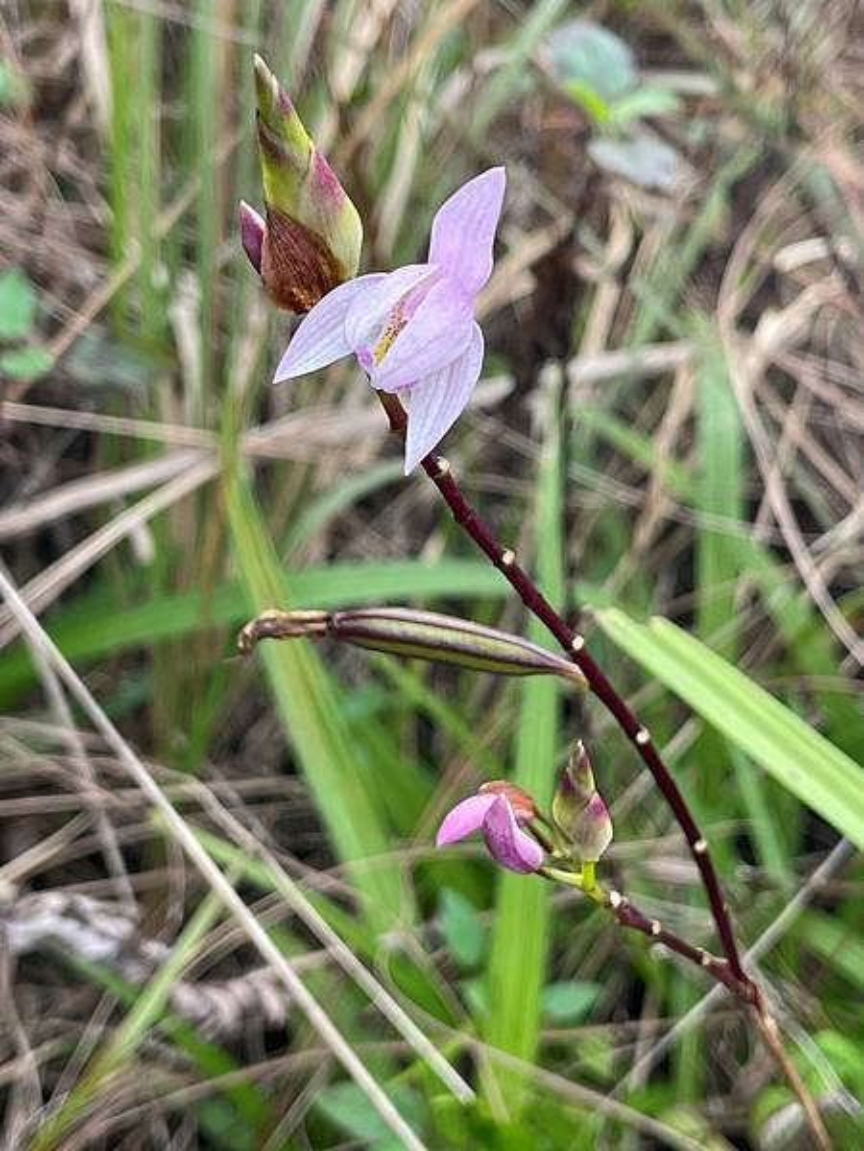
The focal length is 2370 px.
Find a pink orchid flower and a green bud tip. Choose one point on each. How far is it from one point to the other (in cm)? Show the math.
Pink orchid flower: pixel (413, 321), depth ≈ 23.0 cm
Green bud tip: pixel (300, 206), depth ≈ 22.8 cm
Gap across the image ≈ 1.5 cm
Depth gap = 23.0 - 22.8 = 0.2 cm
Distance = √(gap across the image² + depth gap²) = √(1.5² + 0.2²) = 1.5 cm
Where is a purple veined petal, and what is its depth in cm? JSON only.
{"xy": [440, 399], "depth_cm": 23.4}
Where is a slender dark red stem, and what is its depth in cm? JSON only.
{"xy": [598, 685], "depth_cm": 26.8}
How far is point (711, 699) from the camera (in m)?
0.340
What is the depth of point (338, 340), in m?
0.231
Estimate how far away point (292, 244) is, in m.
0.231
